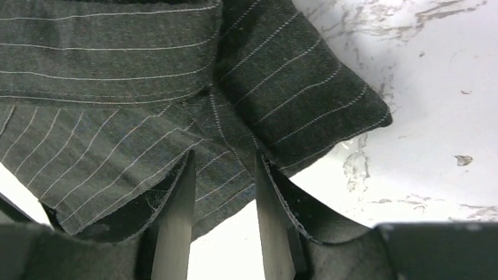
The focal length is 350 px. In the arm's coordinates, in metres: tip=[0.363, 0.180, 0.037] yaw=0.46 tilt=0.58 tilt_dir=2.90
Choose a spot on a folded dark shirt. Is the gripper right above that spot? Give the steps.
Folded dark shirt: at (106, 59)
Spot straight below the gripper: (229, 155)
Error right in the image ≈ -0.031 m
Error up in the image ≈ 0.050 m
Image right, in the arm's axes = (cos(yaw), sin(yaw)) = (cos(0.46), sin(0.46)) = (0.896, 0.444)
Image up, in the arm's axes = (-sin(yaw), cos(yaw)) = (-0.444, 0.896)
Move = error right × image right + error up × image up = -0.031 × (0.896, 0.444) + 0.050 × (-0.444, 0.896) = (-0.050, 0.031) m
Goal = tip + move = (0.363, 0.180) + (-0.050, 0.031) = (0.313, 0.211) m
Distance to move = √((-0.050)² + 0.031²) = 0.059 m
Lined up (within 0.02 m)? 0.059 ≥ 0.02, so no
